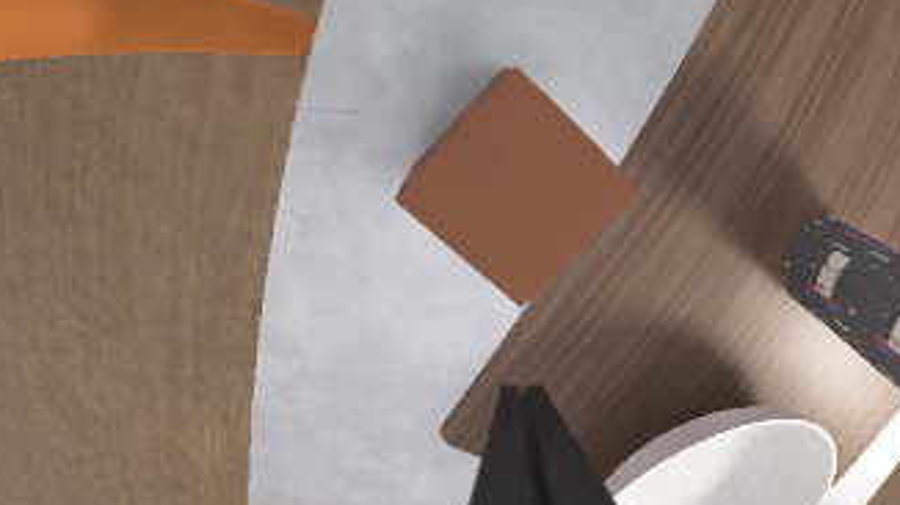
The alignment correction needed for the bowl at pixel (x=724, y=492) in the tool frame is 179 mm right and 222 mm down.
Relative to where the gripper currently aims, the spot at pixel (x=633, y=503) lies 104 mm right and 217 mm down.
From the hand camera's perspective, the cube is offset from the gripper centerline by 16 mm up.
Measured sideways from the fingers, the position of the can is 168 mm right.
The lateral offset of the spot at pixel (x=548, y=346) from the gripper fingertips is 33 mm right.
